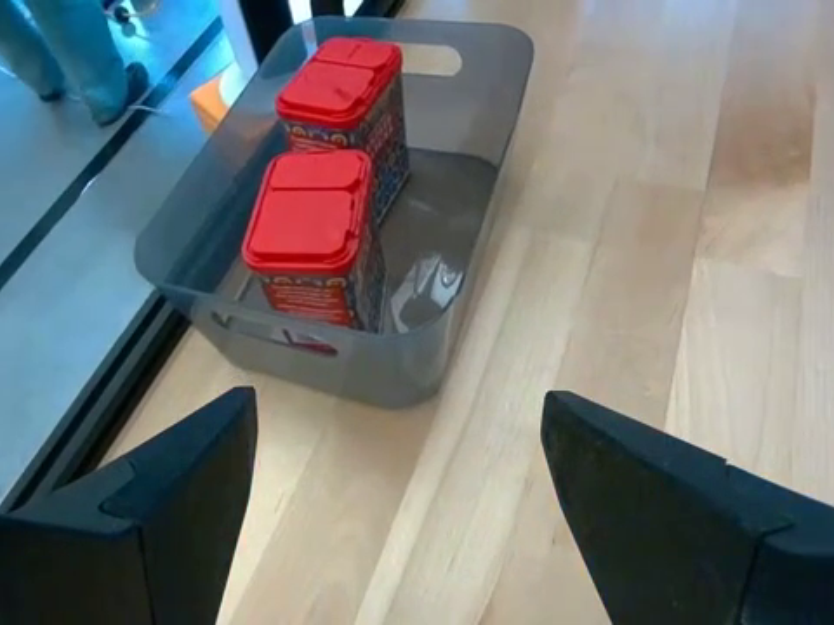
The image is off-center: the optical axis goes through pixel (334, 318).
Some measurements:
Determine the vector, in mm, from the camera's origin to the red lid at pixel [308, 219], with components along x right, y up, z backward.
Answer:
[-11, 40, -231]
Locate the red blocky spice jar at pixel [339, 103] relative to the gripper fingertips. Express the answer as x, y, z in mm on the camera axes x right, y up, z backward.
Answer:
[-8, 122, -158]
